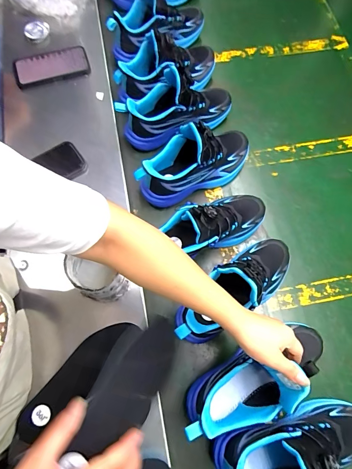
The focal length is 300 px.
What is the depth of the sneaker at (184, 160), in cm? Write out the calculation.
Edges: (138, 181), (247, 138)
True span across the view ≈ 22.5 cm
Span in the image = √((247 - 138)² + (181 - 138)²) = 117 px
Depth = focal length × true span / span in the image = 300 × 22.5 / 117 = 57.7 cm
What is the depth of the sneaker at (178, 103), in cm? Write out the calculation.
Edges: (124, 133), (230, 95)
True span across the view ≈ 23.1 cm
Span in the image = √((230 - 124)² + (133 - 95)²) = 113 px
Depth = focal length × true span / span in the image = 300 × 23.1 / 113 = 61.3 cm
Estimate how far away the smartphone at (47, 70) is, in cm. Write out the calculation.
Edges: (15, 75), (87, 59)
True span across the view ≈ 17.0 cm
Span in the image = √((87 - 15)² + (75 - 59)²) = 74 px
Depth = focal length × true span / span in the image = 300 × 17.0 / 74 = 68.9 cm
